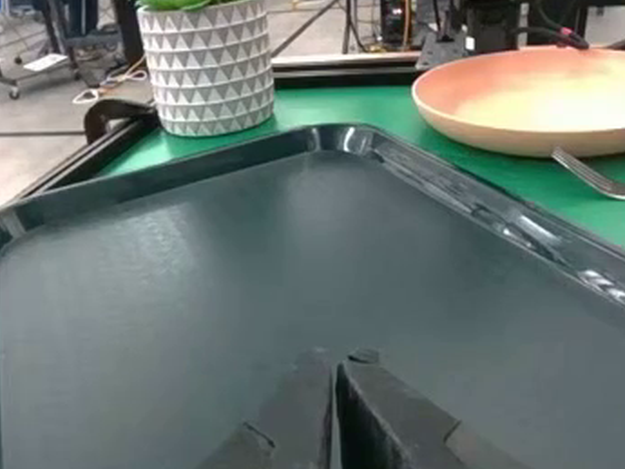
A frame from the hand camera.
> Give me the range from the camera to the surface at (x=305, y=382). Answer in cm.
It's about 8.9 centimetres away.
> Give me the range from the camera to the surface at (x=131, y=410). Answer in cm.
It's about 28.4 centimetres away.
> Give me the range from the camera to the surface at (x=227, y=422). Answer in cm.
It's about 27.2 centimetres away.
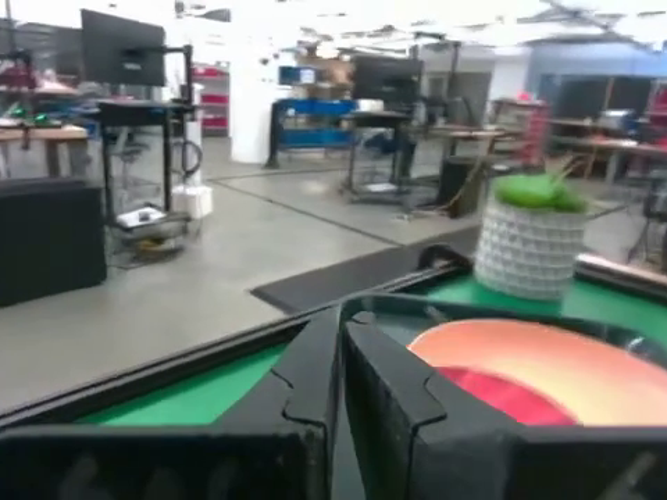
> Give me the range from the camera to the surface at (x=517, y=471). Answer in cm.
It's about 3.8 centimetres away.
> Give me the range from the camera to the surface at (x=303, y=382). Answer in cm.
It's about 6.9 centimetres away.
> Give me the range from the camera to the surface at (x=512, y=50). Answer in cm.
It's about 533.8 centimetres away.
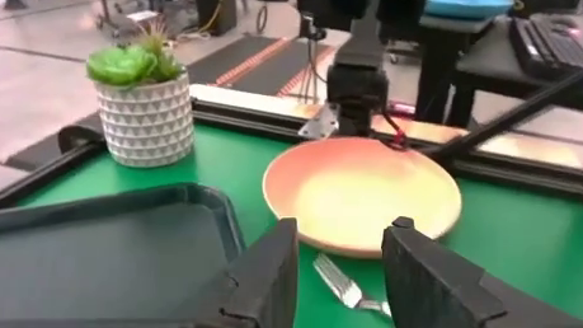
> Give me the range from the camera to the surface at (x=6, y=148). Answer in cm.
It's about 253.9 centimetres away.
> Give me the range from the camera to the surface at (x=80, y=41). Answer in cm.
It's about 444.2 centimetres away.
> Give me the range from the camera to the surface at (x=62, y=41). Answer in cm.
It's about 442.7 centimetres away.
